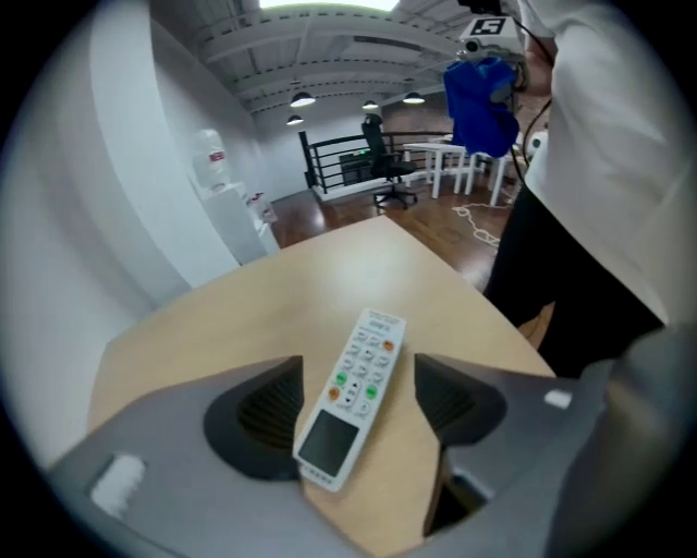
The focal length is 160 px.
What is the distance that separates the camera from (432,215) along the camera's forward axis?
5.431 ft

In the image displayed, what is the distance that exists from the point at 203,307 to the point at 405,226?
1.653 meters

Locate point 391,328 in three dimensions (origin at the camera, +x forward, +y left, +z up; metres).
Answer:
(0.136, -0.035, -0.046)

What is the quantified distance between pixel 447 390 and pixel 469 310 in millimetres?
99

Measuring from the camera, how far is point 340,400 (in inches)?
4.05

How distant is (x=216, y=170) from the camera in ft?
2.738

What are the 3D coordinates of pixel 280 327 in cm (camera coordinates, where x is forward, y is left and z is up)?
(16.1, 7.4, -5.5)

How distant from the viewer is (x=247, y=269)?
0.244m

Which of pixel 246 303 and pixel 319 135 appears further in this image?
pixel 319 135

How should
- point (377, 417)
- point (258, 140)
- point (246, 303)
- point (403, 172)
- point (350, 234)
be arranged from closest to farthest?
point (377, 417) < point (246, 303) < point (350, 234) < point (403, 172) < point (258, 140)

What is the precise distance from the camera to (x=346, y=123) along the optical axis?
9.278ft

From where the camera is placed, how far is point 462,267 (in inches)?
42.51

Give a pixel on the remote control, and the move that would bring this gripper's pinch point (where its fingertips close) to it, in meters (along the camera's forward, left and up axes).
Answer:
[353,408], offset (-0.012, 0.006, -0.041)

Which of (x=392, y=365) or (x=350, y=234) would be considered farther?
(x=350, y=234)

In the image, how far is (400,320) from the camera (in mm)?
139

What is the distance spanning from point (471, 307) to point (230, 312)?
0.283m

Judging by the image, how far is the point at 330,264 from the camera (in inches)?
8.66

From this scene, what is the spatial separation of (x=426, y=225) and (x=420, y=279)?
1.592 m
